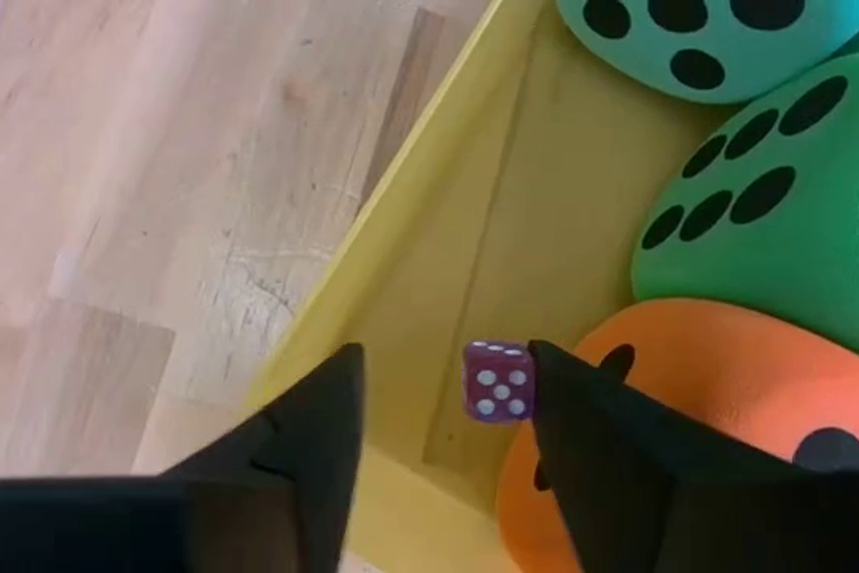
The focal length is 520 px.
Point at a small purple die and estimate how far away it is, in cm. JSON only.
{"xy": [498, 382], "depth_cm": 10.2}
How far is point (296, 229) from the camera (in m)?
0.17
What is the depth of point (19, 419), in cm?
15.9
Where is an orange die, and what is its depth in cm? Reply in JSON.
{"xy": [729, 397], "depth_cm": 10.2}
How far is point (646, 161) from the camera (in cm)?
19.0
